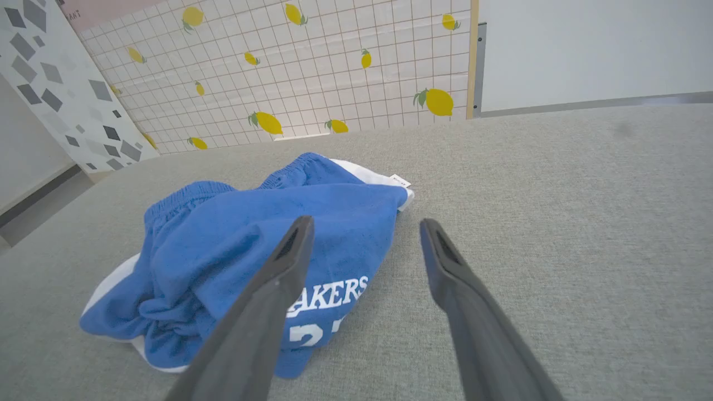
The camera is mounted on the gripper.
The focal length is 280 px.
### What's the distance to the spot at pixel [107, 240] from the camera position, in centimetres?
Close to 30.4 centimetres.

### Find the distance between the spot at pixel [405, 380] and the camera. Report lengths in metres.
The spot at pixel [405, 380] sits about 0.145 metres away.

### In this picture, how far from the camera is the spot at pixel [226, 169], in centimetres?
Roughly 37.8 centimetres.

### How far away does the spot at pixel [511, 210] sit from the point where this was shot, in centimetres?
It's about 21.8 centimetres away.

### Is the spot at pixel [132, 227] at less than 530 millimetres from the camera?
Yes.

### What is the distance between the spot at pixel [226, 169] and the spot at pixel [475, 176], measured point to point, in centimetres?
The distance is about 31.5 centimetres.

